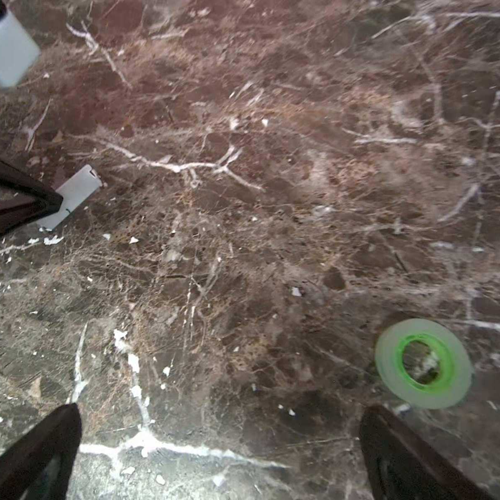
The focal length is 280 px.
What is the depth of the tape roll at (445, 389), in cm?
17.2
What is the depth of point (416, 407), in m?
0.182
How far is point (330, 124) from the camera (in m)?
0.257
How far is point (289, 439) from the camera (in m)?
0.188
